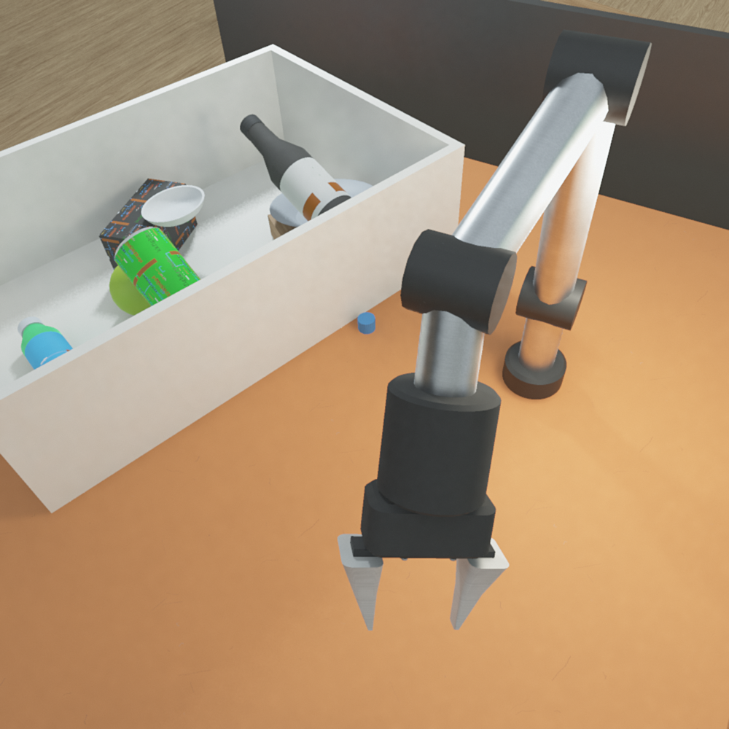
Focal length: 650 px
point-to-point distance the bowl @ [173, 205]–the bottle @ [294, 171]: 194 millimeters
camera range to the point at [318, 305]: 774 millimeters
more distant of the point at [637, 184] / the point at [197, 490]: the point at [637, 184]
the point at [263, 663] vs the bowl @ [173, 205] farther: the bowl @ [173, 205]
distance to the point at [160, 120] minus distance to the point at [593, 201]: 397 millimeters
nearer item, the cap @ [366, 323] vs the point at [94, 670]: the point at [94, 670]
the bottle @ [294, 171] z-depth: 805 millimeters
